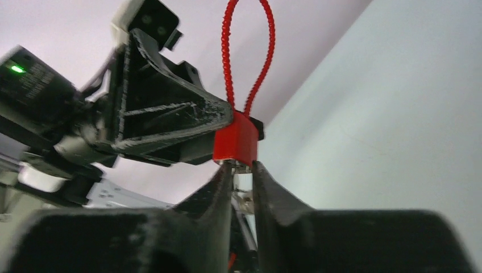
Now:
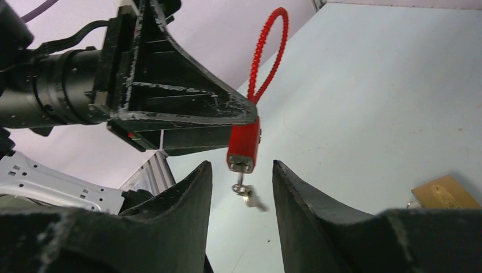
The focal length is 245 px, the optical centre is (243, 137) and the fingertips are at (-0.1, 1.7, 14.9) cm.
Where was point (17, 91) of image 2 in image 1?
[73, 137]
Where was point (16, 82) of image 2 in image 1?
[71, 129]
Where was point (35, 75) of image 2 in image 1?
[79, 122]
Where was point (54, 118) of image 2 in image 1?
[103, 152]
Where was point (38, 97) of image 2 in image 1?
[85, 139]
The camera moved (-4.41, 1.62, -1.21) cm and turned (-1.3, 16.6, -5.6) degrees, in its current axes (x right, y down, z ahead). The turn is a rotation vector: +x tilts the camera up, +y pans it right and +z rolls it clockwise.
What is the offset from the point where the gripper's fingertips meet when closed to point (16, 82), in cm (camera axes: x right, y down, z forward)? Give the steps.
Match in image 1: (71, 129)
Lens distortion: small
With the camera's turn undone = (71, 129) rotated by (1.3, -16.6, 5.6) degrees = (-65, 94)
Shift in x = -65 - 16 = -81 px
Pixels from centre = -65 - 243 = -308 px
Depth = (focal length * move right - pixels from centre * move ahead) / shift = (245 * (-4.41) - (-308) * (-1.21)) / (-81) = (-1080.45 - 372.68) / (-81) = -1453.13 / (-81) = 17.9 cm
Right of the camera = (x - centre x) * depth / focal length = (16 - 243) * 17.9 / 245 = -16.6 cm
Down from the camera = (y - centre y) * depth / focal length = (82 - 137) * 17.9 / 245 = -4.0 cm
From the fingertips = (right, down, depth) - fingertips = (-16.6, -4.0, 17.9) - (-0.1, 1.7, 14.9) = (-16.5, -5.7, 3.0) cm
Between the fingers? no
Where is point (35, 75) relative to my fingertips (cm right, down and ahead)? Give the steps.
Match in image 1: (79, 122)
Lens distortion: small
With the camera's turn undone = (79, 122) rotated by (1.3, -16.6, 5.6) degrees = (-50, 86)
Shift in x = -50 - 35 = -85 px
Pixels from centre = -50 - 243 = -293 px
Depth = (focal length * move right - pixels from centre * move ahead) / shift = (245 * (-4.41) - (-293) * (-1.21)) / (-85) = (-1080.45 - 354.53) / (-85) = -1434.98 / (-85) = 16.9 cm
Right of the camera ~ -14.5 cm
Down from the camera ~ -4.3 cm
From the fingertips = (right, down, depth) - fingertips = (-14.5, -4.3, 16.9) - (-0.1, 1.7, 14.9) = (-14.4, -6.0, 2.0) cm
Between the fingers? no
